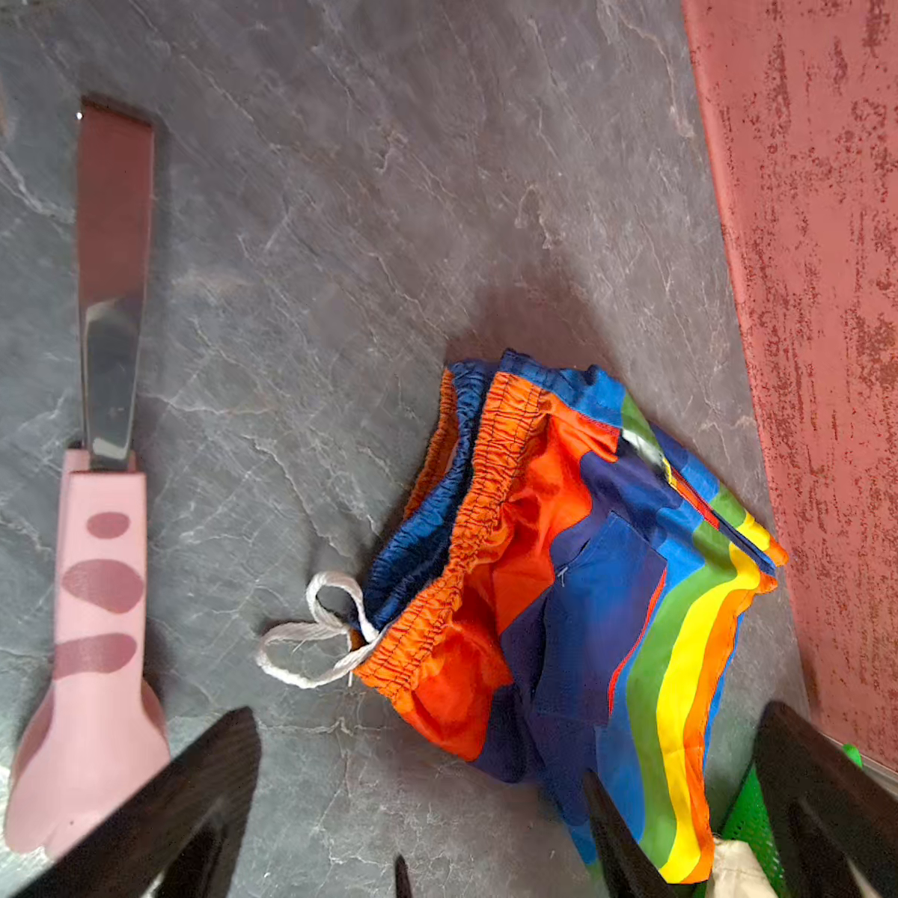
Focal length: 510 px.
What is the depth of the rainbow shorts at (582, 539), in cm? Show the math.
Real span ~ 23.9 cm
Opposite edges: (524, 780), (620, 384)
Span in pixels = sqrt((620 - 524)**2 + (780 - 384)**2) = 407 px
Depth = focal length * real span / span in pixels = 510 * 23.9 / 407 = 29.9 cm
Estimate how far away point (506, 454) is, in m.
0.25
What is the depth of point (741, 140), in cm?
42.4
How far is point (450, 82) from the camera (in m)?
0.26
